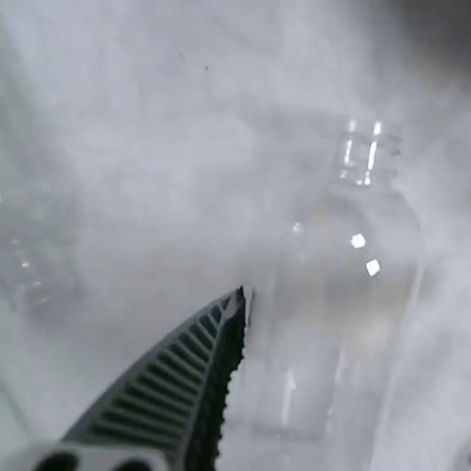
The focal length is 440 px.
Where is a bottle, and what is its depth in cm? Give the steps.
Location: (348, 272)
Edges: (275, 285), (400, 319)
Size in pixels = sqrt((400 - 275)**2 + (319 - 285)**2) = 130 px
Real size ~ 4.2 cm
Depth = focal length * real size / size in pixels = 440 * 4.2 / 130 = 14.2 cm
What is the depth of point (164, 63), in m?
0.130
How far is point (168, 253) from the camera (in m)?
0.144
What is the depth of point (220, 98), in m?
0.132
